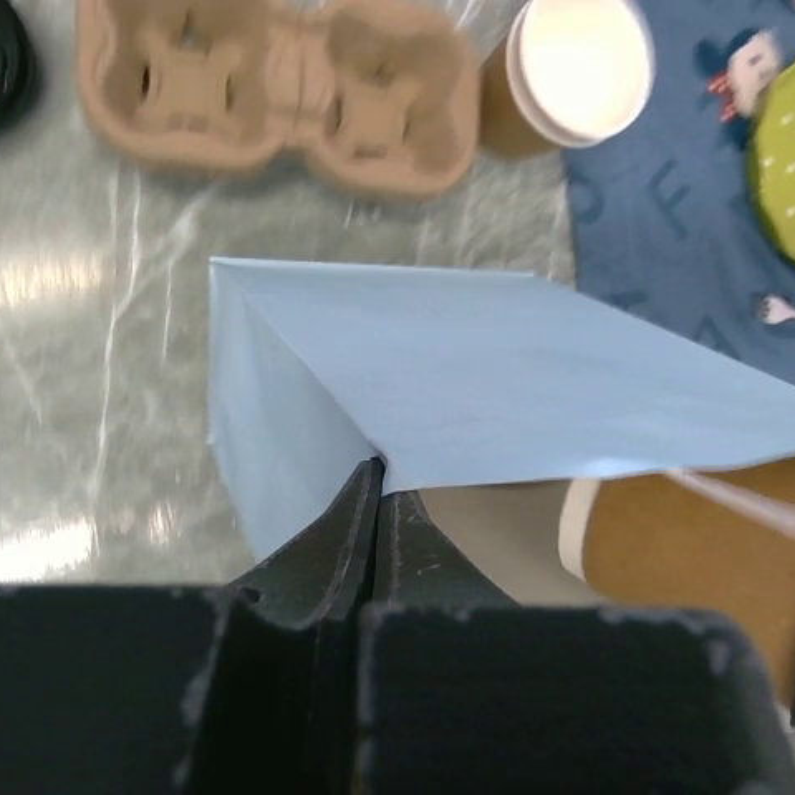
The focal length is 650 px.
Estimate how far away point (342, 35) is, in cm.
35.9
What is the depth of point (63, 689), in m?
0.031
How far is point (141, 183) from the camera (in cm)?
37.3
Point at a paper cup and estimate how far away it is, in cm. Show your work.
Pixel: (570, 73)
Opposite edges: (482, 78), (653, 78)
Apparent span = 653 - 482 = 171 px
True span: about 10.0 cm
Distance from the camera = focal length * true span / apparent span = 650 * 10.0 / 171 = 38.0 cm
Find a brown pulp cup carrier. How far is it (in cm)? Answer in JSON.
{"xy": [365, 86], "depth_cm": 39.5}
